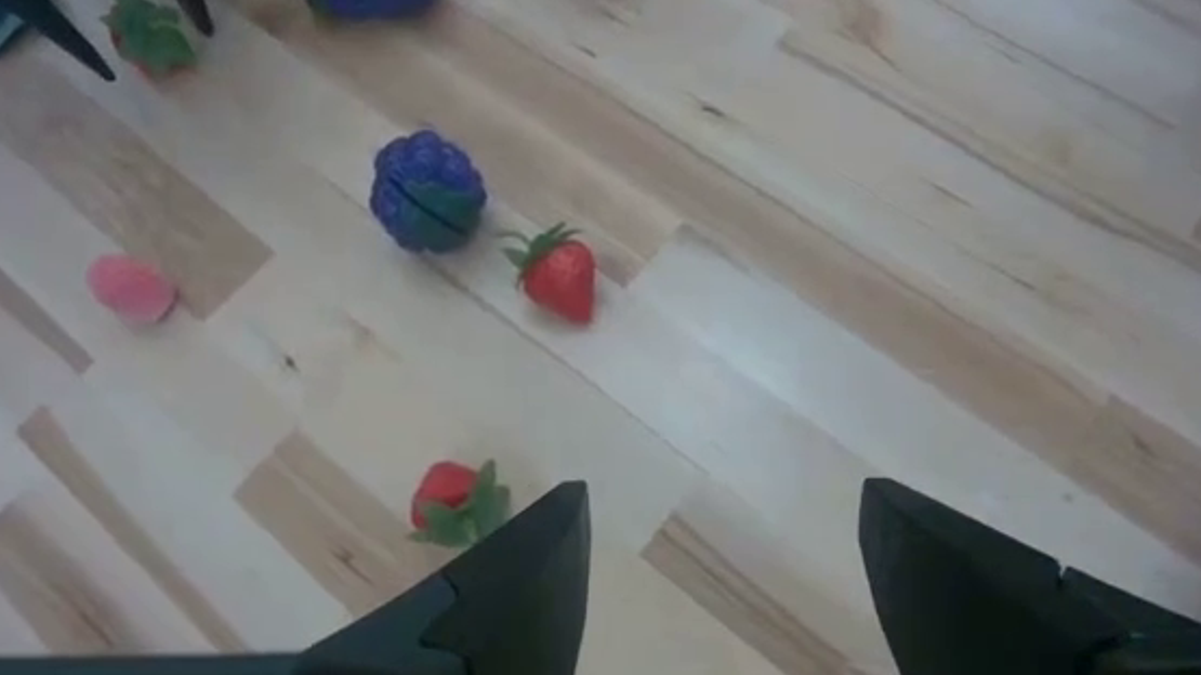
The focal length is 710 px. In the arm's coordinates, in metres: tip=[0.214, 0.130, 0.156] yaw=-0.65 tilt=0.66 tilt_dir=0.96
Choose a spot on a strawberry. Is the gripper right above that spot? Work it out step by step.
Strawberry: pixel (555, 262)
Spot straight below the gripper: (701, 565)
Offset right in the image ≈ -0.060 m
Offset up in the image ≈ 0.122 m
Image right, in the arm's axes = (cos(yaw), sin(yaw)) = (cos(-0.65), sin(-0.65)) = (0.796, -0.605)
Image up, in the arm's axes = (-sin(yaw), cos(yaw)) = (0.605, 0.796)
Move = offset right × image right + offset up × image up = -0.060 × (0.796, -0.605) + 0.122 × (0.605, 0.796) = (0.026, 0.133) m
Goal = tip + move = (0.214, 0.130) + (0.026, 0.133) = (0.240, 0.263) m
Distance to move = √(0.026² + 0.133²) = 0.136 m
Lined up (within 0.02 m)? 0.136 ≥ 0.02, so no
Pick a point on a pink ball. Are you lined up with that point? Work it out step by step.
Pink ball: pixel (130, 286)
Spot straight below the gripper: (701, 565)
Offset right in the image ≈ -0.254 m
Offset up in the image ≈ 0.117 m
Image right, in the arm's axes = (cos(yaw), sin(yaw)) = (cos(-0.65), sin(-0.65)) = (0.796, -0.605)
Image up, in the arm's axes = (-sin(yaw), cos(yaw)) = (0.605, 0.796)
Move = offset right × image right + offset up × image up = -0.254 × (0.796, -0.605) + 0.117 × (0.605, 0.796) = (-0.131, 0.247) m
Goal = tip + move = (0.214, 0.130) + (-0.131, 0.247) = (0.083, 0.377) m
Distance to move = √((-0.131)² + 0.247²) = 0.280 m
Lined up (within 0.02 m)? 0.280 ≥ 0.02, so no
